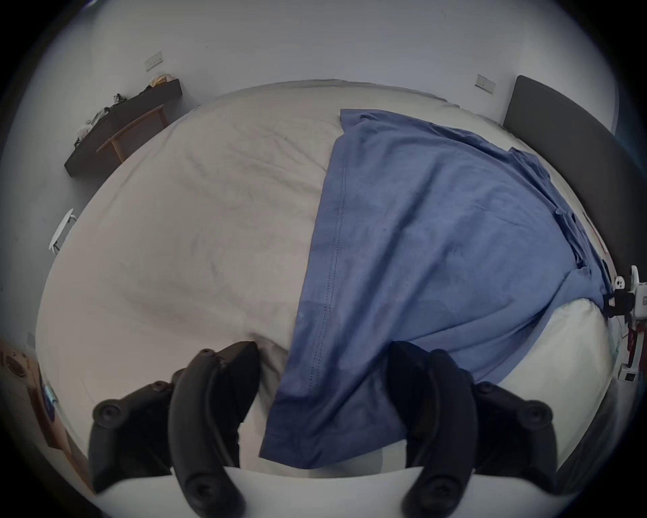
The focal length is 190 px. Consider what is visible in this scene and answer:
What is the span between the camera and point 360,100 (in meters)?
0.338

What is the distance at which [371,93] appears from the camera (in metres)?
0.401

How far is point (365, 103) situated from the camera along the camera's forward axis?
32.7 cm

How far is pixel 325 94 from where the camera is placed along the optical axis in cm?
33.3

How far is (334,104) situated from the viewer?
0.969 feet

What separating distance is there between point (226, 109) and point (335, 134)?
0.727ft

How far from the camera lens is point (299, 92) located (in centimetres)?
32.4

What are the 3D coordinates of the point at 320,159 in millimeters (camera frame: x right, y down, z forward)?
(-3, -104, 182)

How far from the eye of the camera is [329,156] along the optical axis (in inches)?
7.34

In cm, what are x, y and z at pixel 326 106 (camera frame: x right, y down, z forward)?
(0.5, -28.6, 28.2)

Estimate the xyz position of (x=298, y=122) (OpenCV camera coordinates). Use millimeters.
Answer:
(-36, -195, 226)

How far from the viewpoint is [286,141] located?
0.647ft

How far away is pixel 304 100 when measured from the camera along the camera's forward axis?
0.289m
